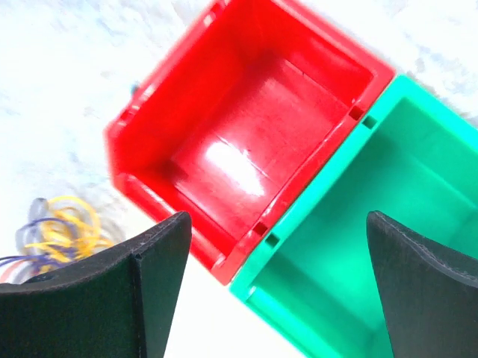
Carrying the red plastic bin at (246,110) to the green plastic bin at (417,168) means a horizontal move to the right in the frame.
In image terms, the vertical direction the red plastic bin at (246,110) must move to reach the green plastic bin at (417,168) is down.
